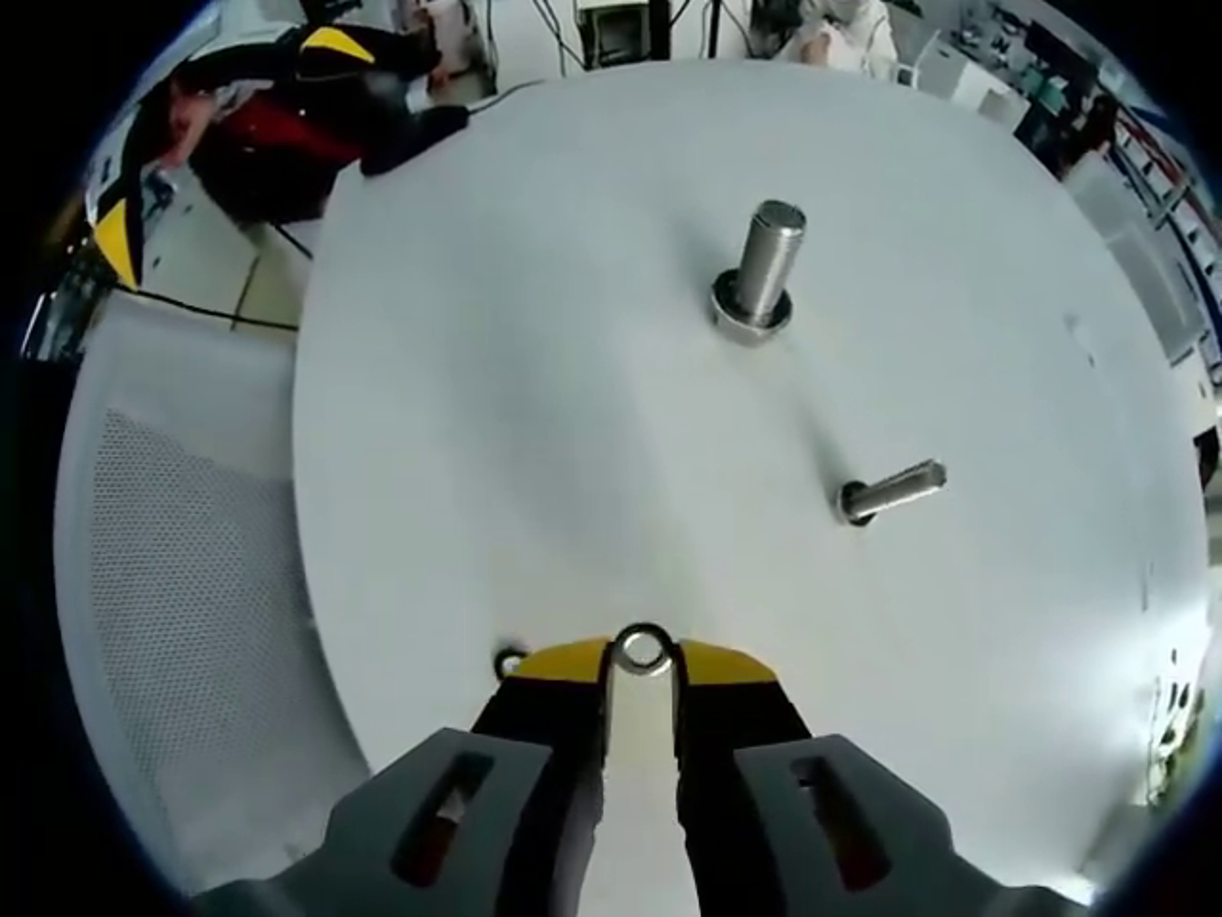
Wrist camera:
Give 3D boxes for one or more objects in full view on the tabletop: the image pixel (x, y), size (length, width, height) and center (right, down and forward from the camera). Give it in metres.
1. silver metal bolt: [860, 503]; [0.016, 0.010, 0.059]; [0.093, 0.012, 0.116] m
2. silver metal bolt: [751, 302]; [0.034, 0.025, 0.067]; [0.055, -0.066, 0.139] m

